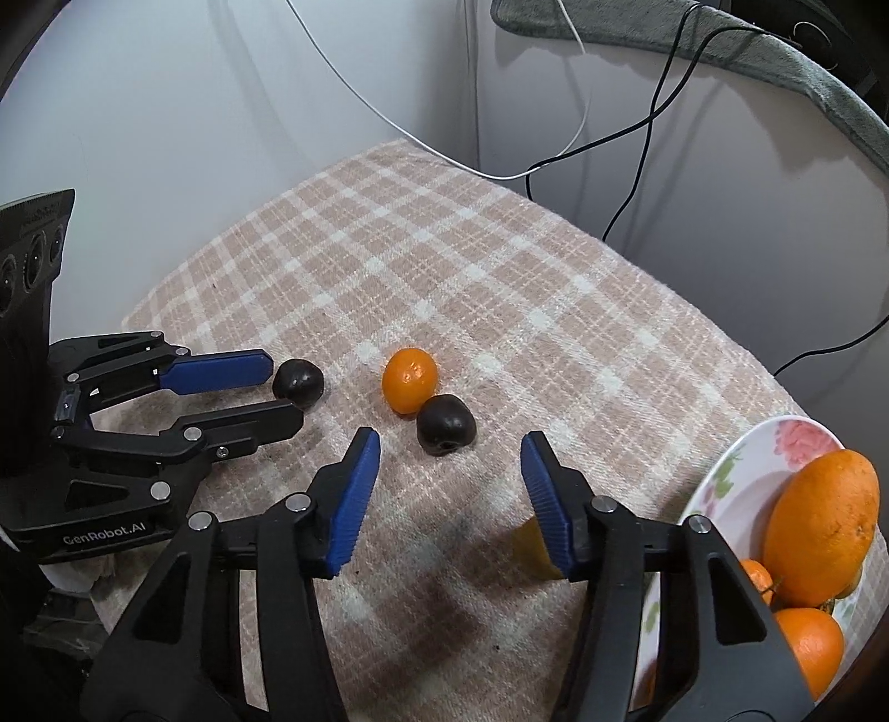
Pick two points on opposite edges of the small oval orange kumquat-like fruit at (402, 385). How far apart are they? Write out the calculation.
Physical size ~ 2.7 cm
Edges: (387, 401), (431, 356)
Apparent size = sqrt((431 - 387)**2 + (401 - 356)**2) = 63 px
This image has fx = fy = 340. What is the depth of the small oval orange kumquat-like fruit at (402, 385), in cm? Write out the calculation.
Distance from the camera = focal length * physical size / apparent size = 340 * 2.7 / 63 = 14.6 cm
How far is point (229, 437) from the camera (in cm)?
10.2
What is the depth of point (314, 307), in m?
0.19
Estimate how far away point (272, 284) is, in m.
0.21
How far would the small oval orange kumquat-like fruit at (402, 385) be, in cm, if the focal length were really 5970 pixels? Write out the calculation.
Distance from the camera = focal length * physical size / apparent size = 5970 * 2.7 / 63 = 255.9 cm
